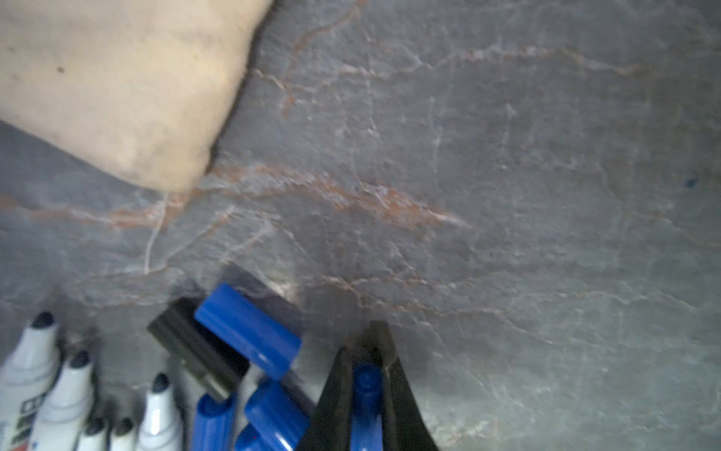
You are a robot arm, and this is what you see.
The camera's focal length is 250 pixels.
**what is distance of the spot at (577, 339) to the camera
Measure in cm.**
9.7

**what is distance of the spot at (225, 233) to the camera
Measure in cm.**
8.7

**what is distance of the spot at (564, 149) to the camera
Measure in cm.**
8.3

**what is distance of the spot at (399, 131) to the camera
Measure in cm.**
8.2

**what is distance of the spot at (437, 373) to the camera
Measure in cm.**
9.9

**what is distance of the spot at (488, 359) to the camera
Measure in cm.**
9.8

